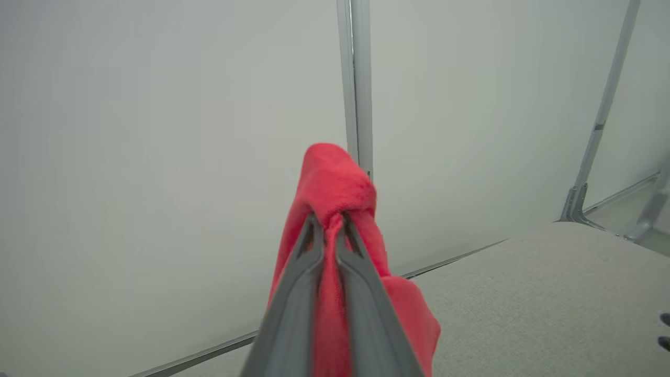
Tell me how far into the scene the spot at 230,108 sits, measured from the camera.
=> 0.505 m
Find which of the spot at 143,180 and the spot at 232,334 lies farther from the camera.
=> the spot at 232,334
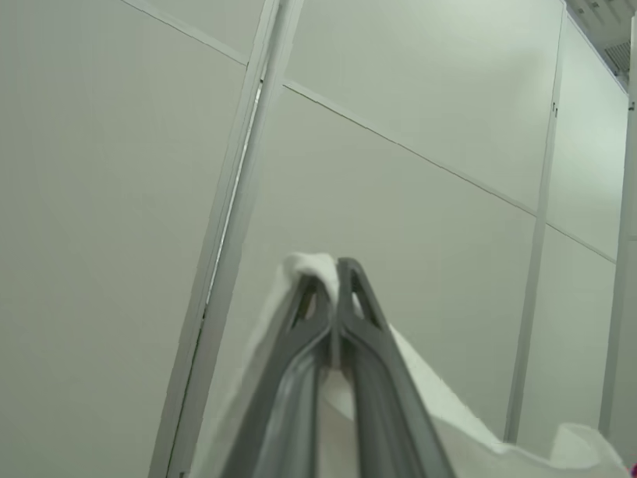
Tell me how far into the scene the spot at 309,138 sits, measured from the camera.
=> 0.827 m
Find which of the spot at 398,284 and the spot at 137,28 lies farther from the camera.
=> the spot at 398,284
